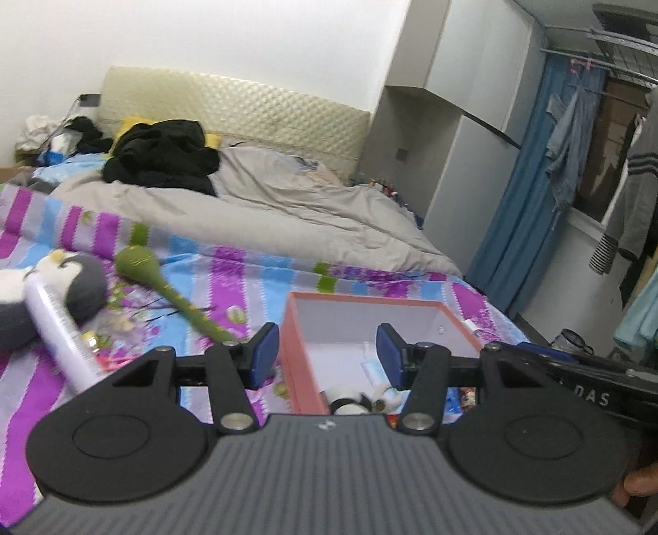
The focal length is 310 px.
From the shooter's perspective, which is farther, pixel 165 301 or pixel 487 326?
pixel 487 326

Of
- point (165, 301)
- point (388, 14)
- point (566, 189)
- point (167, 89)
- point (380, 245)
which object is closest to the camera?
point (165, 301)

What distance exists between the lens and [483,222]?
236.8 centimetres

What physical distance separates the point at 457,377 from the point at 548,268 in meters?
2.628

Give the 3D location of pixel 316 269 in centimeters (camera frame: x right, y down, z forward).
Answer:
(-3.2, 3.1, 83.4)

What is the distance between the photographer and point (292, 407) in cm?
44.8

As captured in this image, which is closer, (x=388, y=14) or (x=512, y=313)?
(x=388, y=14)

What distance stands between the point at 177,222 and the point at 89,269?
31.0cm

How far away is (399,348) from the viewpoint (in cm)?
10.4

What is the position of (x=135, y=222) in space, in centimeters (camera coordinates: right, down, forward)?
(-48.5, -8.8, 66.0)

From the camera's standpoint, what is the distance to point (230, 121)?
182.2 centimetres

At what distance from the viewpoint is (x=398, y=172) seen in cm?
241.6

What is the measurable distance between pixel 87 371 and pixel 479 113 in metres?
2.379

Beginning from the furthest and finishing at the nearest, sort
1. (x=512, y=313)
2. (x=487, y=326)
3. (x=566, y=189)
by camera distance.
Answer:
(x=512, y=313) → (x=566, y=189) → (x=487, y=326)

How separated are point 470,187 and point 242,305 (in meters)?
2.055

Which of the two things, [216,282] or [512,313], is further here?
[512,313]

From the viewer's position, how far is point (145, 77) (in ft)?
4.877

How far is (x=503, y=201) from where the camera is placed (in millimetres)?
2290

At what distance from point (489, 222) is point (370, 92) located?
1.470 m

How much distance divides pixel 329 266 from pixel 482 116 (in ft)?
5.903

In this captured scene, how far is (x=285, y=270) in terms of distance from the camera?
760mm

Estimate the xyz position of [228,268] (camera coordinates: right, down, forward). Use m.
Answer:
(-0.242, 0.024, 0.721)

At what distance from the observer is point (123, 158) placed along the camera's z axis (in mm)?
913
